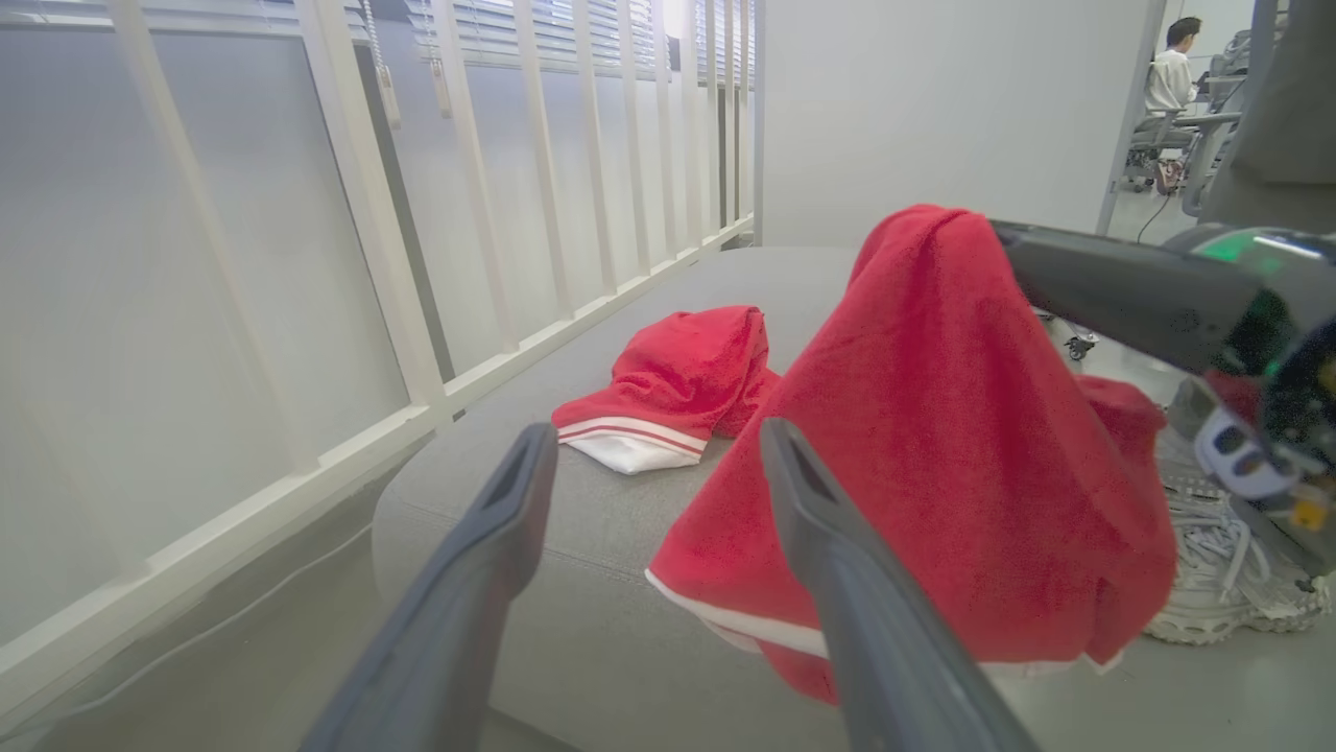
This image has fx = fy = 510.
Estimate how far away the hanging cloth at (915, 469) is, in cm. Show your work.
Physical span ≈ 14.1 cm
Endpoints: (779, 377), (1145, 626)
Span in pixels = √((1145 − 779)² + (626 − 377)²) = 443 px
Distance = focal length × physical span ÷ span in pixels = 510 × 14.1 ÷ 443 = 16.2 cm
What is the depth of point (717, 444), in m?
0.46
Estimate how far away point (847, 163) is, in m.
1.26
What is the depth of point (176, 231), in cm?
67.9
